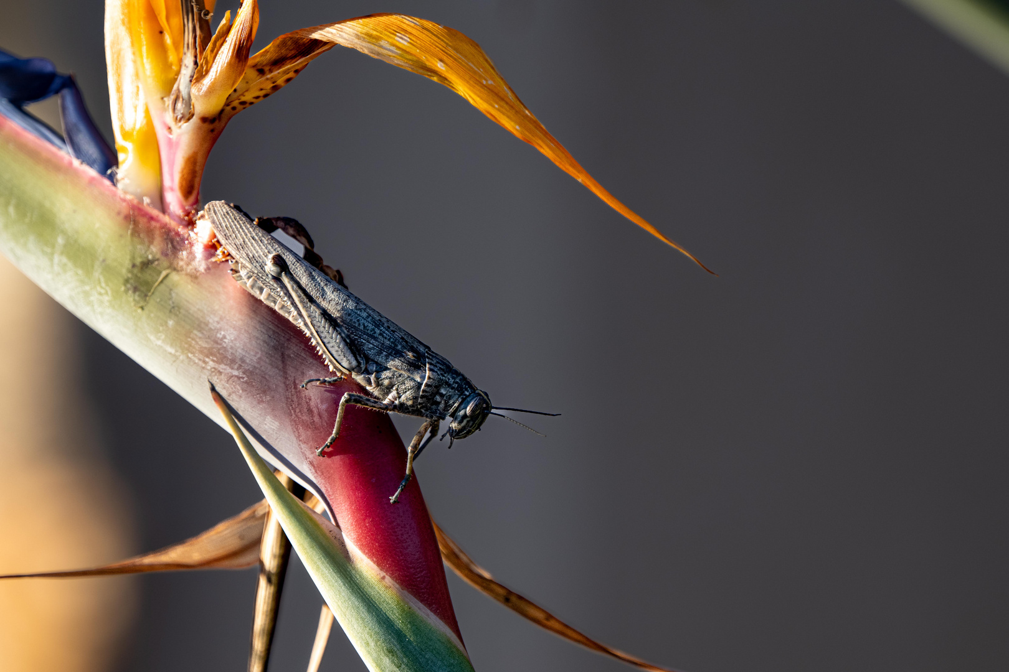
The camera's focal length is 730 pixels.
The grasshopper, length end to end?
Roughly 6.4 cm.
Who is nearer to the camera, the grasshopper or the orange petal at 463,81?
Closer: the orange petal
